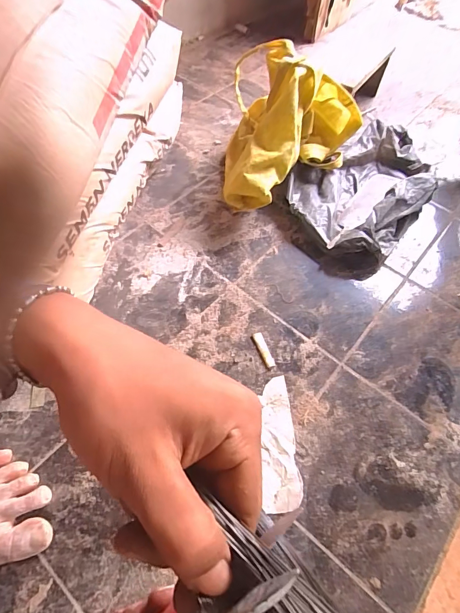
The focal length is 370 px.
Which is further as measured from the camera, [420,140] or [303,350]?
[420,140]

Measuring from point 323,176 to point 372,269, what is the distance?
0.711 feet

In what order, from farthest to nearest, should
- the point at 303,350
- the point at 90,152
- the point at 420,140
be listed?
the point at 420,140 > the point at 303,350 > the point at 90,152

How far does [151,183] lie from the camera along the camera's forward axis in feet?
2.324

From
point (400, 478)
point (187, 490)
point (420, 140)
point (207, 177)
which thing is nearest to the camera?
point (187, 490)

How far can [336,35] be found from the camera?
3.650 ft

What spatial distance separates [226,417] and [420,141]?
0.881 metres

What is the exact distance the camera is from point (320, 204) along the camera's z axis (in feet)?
2.106

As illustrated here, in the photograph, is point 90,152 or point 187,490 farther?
point 90,152

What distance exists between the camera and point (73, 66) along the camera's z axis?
1.012 ft

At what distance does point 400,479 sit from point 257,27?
1.179m

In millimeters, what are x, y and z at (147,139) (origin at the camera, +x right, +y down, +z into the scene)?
(-139, -285, 624)

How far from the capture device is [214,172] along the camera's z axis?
0.732 m

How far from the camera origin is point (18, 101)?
0.268 meters

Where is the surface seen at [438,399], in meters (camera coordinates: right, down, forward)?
(0.279, 0.124, 0.491)

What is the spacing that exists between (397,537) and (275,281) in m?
0.365

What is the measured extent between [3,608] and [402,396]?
0.504m

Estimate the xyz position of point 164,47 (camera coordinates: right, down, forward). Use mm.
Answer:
(-102, -403, 572)

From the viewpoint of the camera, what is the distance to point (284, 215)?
66.5 cm

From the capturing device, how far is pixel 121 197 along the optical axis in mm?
557

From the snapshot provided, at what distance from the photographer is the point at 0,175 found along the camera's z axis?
0.891ft

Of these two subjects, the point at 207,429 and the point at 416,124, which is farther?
the point at 416,124

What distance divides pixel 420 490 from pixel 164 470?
1.350 feet
